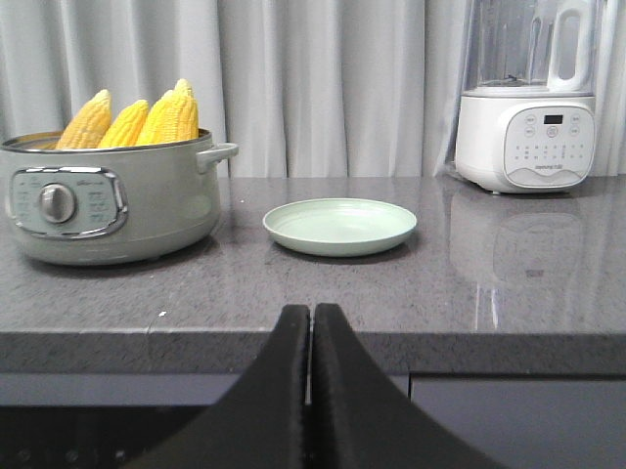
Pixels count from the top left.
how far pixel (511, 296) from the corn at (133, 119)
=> roughly 20.3 inches
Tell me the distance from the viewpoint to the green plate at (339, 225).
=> Approximately 26.2 inches.
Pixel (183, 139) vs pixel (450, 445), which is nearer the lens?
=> Should be pixel (450, 445).
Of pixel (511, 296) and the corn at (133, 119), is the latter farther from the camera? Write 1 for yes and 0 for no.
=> 1
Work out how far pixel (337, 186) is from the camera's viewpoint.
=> The depth is 36.5 inches.
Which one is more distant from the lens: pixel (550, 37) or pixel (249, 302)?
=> Pixel (550, 37), by depth.
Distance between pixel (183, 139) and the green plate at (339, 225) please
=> roughly 9.1 inches
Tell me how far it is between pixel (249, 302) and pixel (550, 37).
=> Approximately 26.6 inches.
